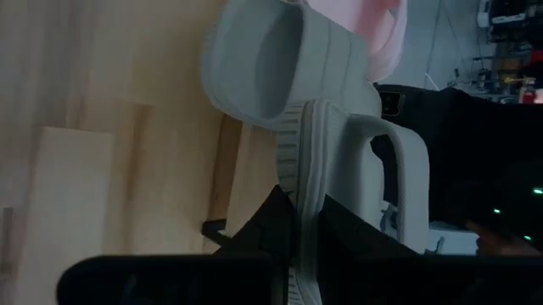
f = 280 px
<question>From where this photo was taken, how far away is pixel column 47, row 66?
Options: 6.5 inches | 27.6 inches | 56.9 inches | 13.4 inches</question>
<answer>6.5 inches</answer>
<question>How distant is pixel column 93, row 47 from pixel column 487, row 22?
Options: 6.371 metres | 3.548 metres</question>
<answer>6.371 metres</answer>
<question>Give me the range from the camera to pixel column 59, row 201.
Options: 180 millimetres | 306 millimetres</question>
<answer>180 millimetres</answer>
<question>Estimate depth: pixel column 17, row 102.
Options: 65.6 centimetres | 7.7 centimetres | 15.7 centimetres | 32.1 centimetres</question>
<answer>15.7 centimetres</answer>
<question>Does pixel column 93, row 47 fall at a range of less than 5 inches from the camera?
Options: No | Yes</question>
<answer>No</answer>
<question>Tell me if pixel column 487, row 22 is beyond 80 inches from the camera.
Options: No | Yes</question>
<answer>Yes</answer>
